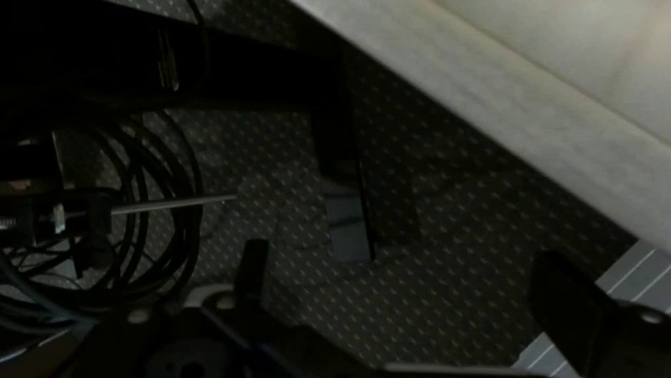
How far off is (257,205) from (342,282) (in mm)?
244

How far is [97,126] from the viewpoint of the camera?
1.114 feet

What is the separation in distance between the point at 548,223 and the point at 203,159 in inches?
27.59

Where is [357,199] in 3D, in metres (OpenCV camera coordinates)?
(0.038, 0.019, 0.857)

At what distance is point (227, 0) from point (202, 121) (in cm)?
25.1

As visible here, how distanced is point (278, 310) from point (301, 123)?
0.399 meters

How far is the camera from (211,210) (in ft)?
3.511

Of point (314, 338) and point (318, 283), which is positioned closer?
point (314, 338)

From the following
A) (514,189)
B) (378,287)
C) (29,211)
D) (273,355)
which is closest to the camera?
(273,355)

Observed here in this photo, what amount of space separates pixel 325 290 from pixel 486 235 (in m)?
0.334

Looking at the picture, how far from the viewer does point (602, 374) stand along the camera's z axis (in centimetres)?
9.0

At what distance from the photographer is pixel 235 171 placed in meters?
1.027

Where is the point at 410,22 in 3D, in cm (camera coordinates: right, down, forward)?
(1.9, -4.3, 12.8)

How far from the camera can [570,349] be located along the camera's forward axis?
0.453ft

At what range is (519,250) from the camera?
786 millimetres

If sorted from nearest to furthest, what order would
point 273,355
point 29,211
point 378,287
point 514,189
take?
1. point 273,355
2. point 29,211
3. point 514,189
4. point 378,287

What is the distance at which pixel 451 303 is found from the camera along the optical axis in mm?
846

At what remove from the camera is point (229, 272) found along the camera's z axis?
1.070 m

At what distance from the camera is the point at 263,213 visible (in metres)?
1.011

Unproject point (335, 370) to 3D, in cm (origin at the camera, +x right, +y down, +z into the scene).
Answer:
(0.0, 3.2, 8.6)

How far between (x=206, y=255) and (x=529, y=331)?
685mm

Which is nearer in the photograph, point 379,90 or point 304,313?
point 379,90

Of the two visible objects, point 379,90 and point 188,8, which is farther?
point 188,8
